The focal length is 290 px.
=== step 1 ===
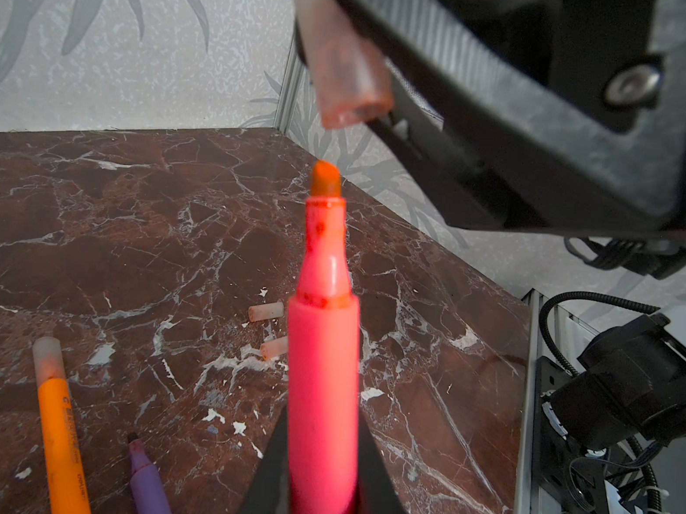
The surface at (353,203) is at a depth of 24 inches.
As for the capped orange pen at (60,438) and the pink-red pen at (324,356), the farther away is the capped orange pen.
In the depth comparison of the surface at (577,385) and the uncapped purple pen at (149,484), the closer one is the uncapped purple pen at (149,484).
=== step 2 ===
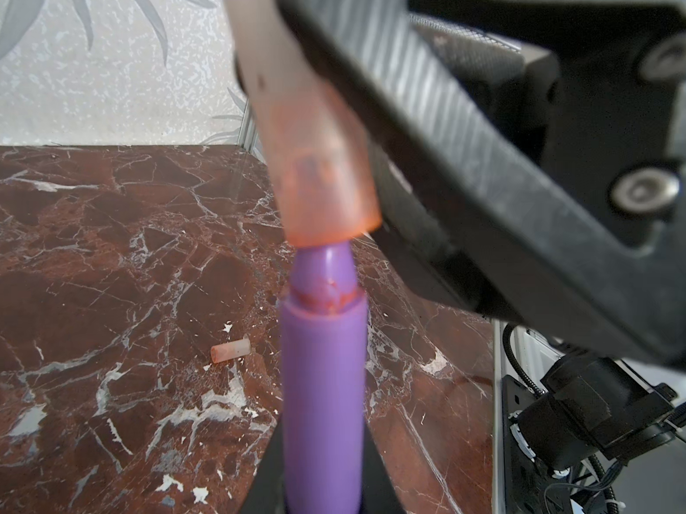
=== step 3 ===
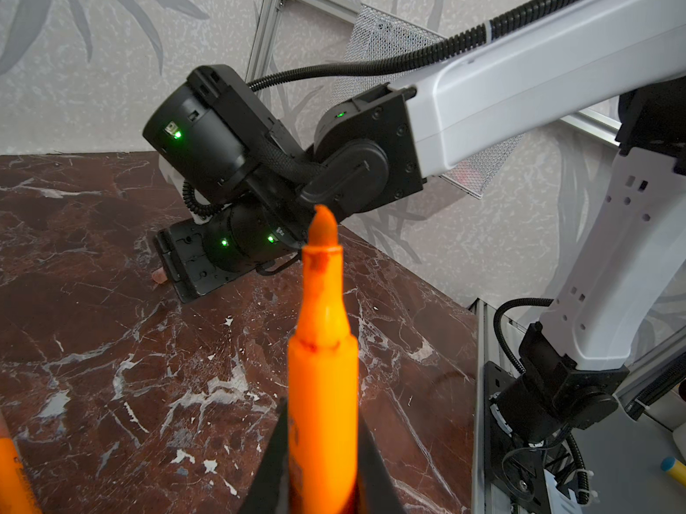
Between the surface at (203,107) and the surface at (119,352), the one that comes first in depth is the surface at (203,107).
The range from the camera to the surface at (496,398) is 16 inches.
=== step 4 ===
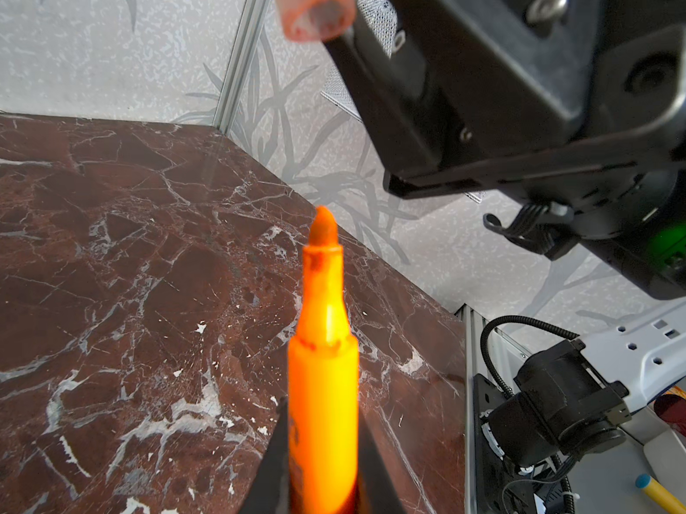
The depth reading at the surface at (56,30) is 15 inches.
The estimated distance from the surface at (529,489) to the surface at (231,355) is 14 inches.
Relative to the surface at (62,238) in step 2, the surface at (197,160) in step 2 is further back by 11 inches.
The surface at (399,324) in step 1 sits 16 inches from the camera.
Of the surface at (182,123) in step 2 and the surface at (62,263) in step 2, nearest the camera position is the surface at (62,263) in step 2.
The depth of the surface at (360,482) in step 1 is 3 inches.
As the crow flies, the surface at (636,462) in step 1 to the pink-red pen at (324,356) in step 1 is 19 inches.
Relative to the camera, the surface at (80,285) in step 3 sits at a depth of 11 inches.
